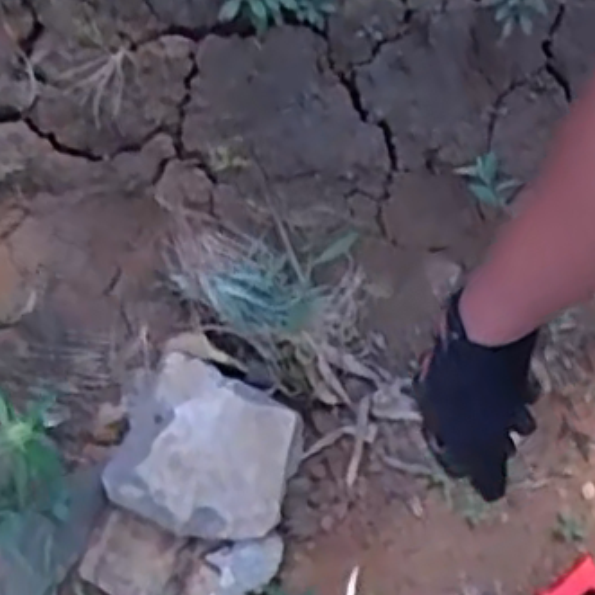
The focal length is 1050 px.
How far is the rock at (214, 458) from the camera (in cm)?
122.8
